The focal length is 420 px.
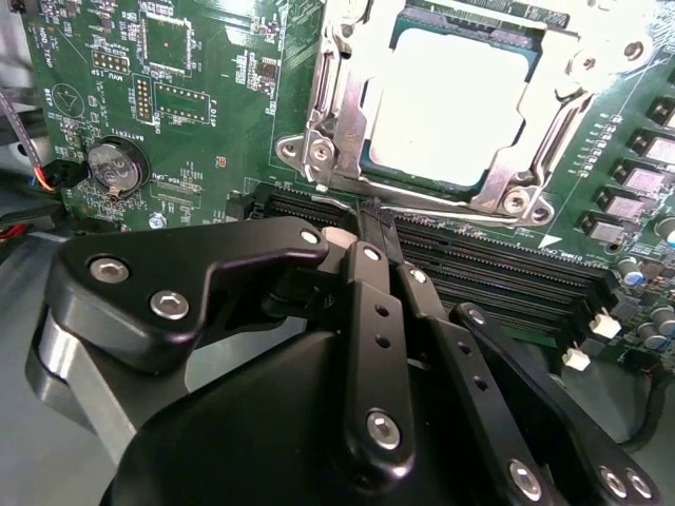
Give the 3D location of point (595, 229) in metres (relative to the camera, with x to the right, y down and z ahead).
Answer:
(0.090, -0.007, 0.144)

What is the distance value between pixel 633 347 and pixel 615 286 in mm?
50

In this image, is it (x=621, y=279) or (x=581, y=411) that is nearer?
(x=581, y=411)

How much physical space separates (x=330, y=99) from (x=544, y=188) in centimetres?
8.0

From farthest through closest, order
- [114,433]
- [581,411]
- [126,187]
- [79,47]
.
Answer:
[126,187] > [79,47] > [581,411] > [114,433]

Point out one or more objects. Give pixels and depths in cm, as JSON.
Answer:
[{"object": "green motherboard", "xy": [212, 63], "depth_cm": 13.8}, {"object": "cpu cover", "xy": [335, 100], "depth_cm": 13.3}]

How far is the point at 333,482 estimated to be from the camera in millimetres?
60

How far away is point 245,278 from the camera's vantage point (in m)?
0.098

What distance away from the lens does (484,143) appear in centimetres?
13.3

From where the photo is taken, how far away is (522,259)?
16.2 centimetres

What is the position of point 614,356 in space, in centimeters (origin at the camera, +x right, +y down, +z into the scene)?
(12.6, 4.8, 18.7)

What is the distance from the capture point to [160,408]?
6.5 centimetres

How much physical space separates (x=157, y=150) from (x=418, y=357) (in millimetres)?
125

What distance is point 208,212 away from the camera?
173mm

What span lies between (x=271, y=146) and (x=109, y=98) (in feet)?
0.202

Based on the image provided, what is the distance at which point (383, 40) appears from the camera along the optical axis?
12.0 cm

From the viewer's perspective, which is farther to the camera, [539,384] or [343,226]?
[343,226]

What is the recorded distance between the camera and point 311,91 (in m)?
0.134
